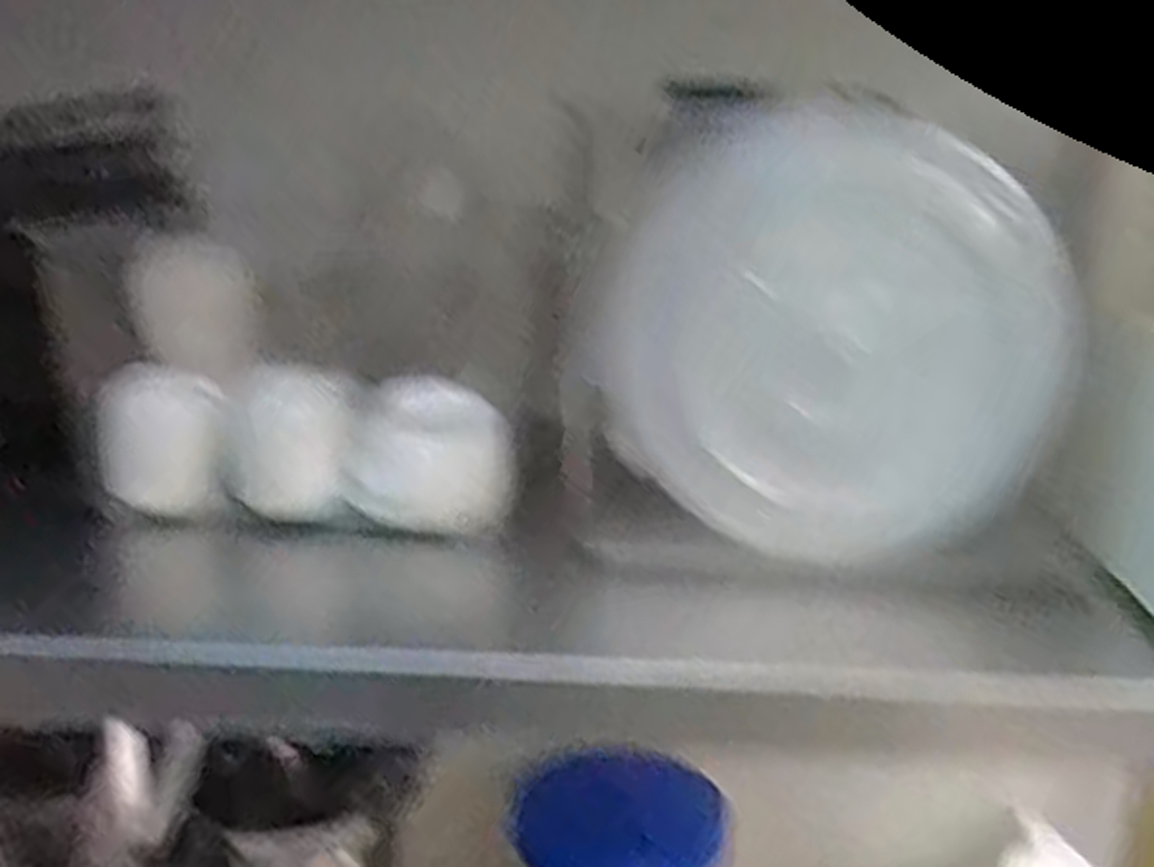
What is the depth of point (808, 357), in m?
0.38
